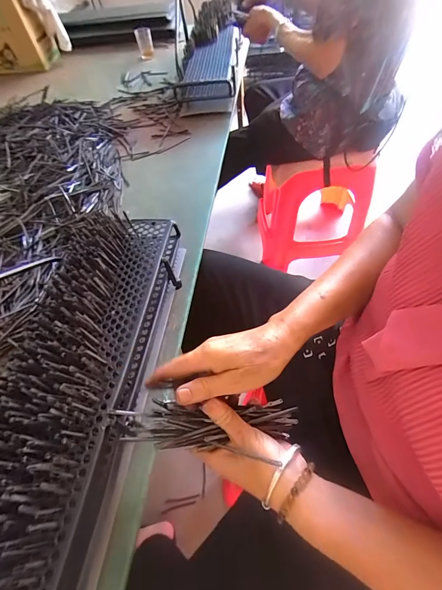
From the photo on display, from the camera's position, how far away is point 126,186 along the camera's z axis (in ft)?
2.24

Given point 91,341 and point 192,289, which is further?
point 192,289

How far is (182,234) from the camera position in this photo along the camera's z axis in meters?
0.55

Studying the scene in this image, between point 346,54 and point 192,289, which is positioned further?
point 346,54

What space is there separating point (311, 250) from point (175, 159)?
2.027 feet

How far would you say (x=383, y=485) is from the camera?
0.29m

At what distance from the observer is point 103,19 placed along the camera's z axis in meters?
1.20

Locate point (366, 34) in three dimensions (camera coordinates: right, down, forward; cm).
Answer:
(30.4, -54.1, 61.8)

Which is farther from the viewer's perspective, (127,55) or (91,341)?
(127,55)

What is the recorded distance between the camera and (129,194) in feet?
2.17

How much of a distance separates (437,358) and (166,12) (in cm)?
153.0

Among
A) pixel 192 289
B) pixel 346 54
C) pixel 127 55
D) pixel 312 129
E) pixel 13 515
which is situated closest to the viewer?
pixel 13 515

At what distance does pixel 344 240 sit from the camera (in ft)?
3.69

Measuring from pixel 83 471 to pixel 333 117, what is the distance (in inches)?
35.68

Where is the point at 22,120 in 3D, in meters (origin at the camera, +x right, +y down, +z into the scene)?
(-0.562, -0.493, 0.842)

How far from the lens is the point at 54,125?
0.83 meters

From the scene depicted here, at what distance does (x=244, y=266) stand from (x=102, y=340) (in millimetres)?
299

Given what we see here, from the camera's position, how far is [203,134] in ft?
2.54

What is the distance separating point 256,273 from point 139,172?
400 mm

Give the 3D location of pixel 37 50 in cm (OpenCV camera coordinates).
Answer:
(-70.2, -93.5, 113.7)

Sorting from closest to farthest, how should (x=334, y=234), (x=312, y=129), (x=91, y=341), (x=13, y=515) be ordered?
(x=13, y=515), (x=91, y=341), (x=312, y=129), (x=334, y=234)

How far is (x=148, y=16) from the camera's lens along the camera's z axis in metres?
1.20

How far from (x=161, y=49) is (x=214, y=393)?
4.752ft
